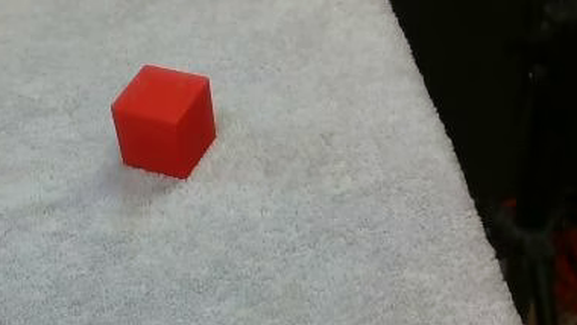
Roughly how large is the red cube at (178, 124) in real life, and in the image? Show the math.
Physical span ≈ 6.1 cm
Opposite edges: (111, 111), (216, 132)
Span in the image = sqrt((216 - 111)^2 + (132 - 111)^2) = 107 px
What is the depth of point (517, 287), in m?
1.00
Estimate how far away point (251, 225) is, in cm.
46.7
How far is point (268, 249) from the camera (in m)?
0.45
